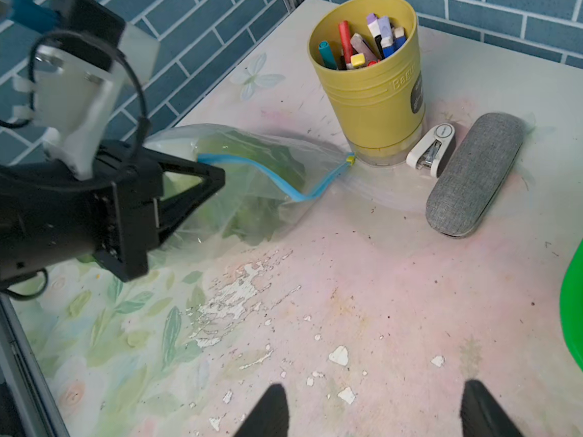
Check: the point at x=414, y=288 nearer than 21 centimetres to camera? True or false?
False.
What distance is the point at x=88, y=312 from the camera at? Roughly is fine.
54 centimetres.
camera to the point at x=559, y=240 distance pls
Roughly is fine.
31 centimetres.
